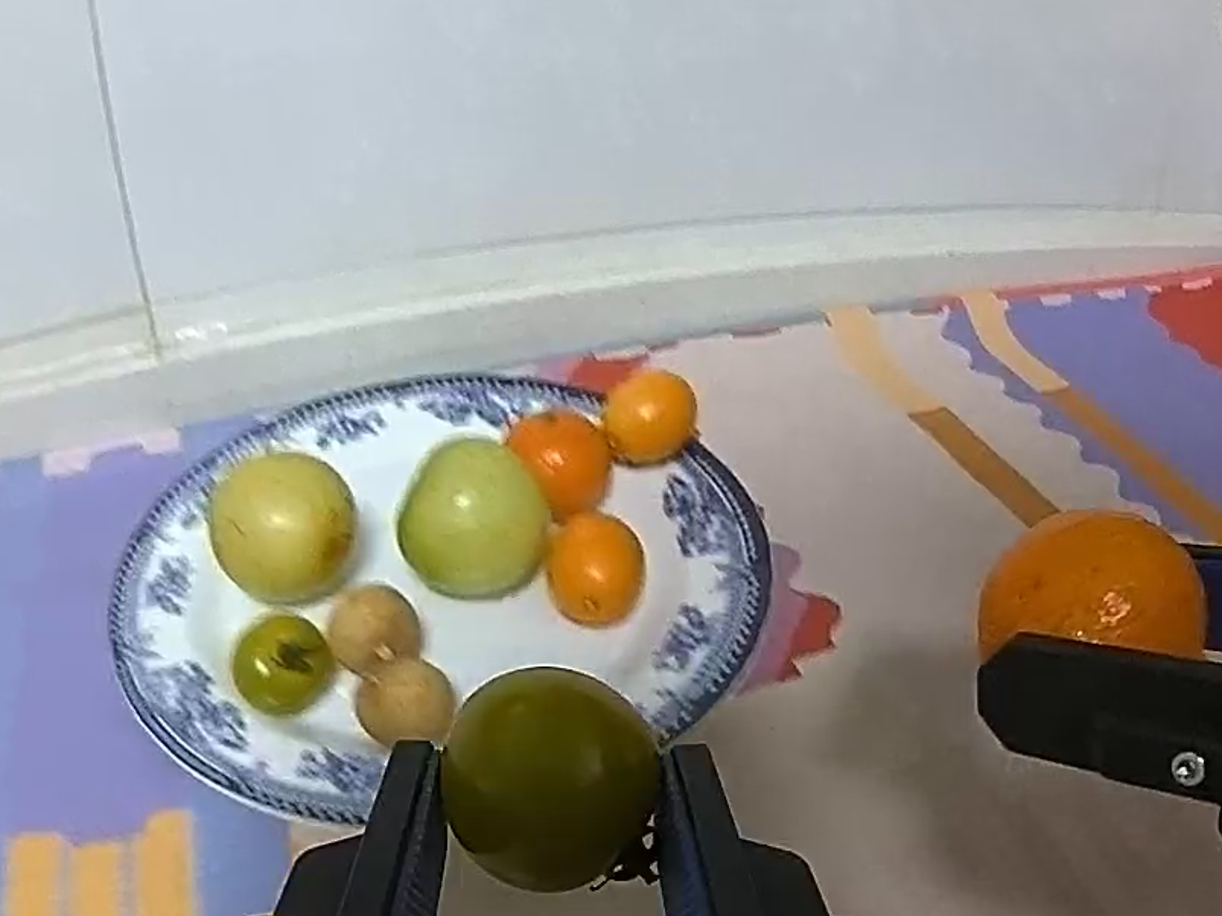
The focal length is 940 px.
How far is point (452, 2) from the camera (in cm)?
31.8
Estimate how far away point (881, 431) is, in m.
0.381
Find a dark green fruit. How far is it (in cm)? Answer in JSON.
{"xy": [551, 775], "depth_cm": 10.8}
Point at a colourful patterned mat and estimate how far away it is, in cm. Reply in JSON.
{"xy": [942, 475], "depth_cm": 35.7}
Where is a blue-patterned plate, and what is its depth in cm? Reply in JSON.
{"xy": [722, 604], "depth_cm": 28.4}
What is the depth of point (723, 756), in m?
0.254
